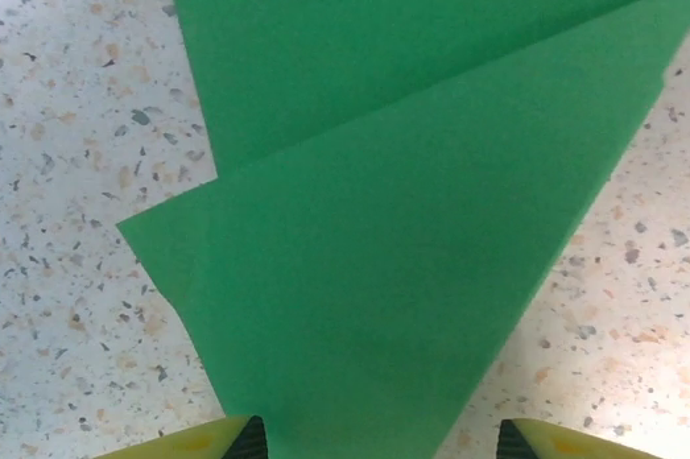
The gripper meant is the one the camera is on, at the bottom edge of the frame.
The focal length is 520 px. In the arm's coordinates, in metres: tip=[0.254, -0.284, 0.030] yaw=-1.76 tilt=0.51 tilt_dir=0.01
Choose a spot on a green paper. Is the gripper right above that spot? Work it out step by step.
Green paper: pixel (351, 276)
Spot straight below the gripper: (390, 413)
Error right in the image ≈ -0.008 m
Error up in the image ≈ 0.030 m
Image right, in the arm's axes = (cos(yaw), sin(yaw)) = (cos(-1.76), sin(-1.76)) = (-0.188, -0.982)
Image up, in the arm's axes = (-sin(yaw), cos(yaw)) = (0.982, -0.188)
Move = error right * image right + error up * image up = -0.008 * (-0.188, -0.982) + 0.030 * (0.982, -0.188) = (0.031, 0.002) m
Target = tip + move = (0.254, -0.284) + (0.031, 0.002) = (0.285, -0.282) m
Distance to move = sqrt(0.031^2 + 0.002^2) = 0.031 m
Lined up (within 0.02 m)? 0.031 >= 0.02, so no
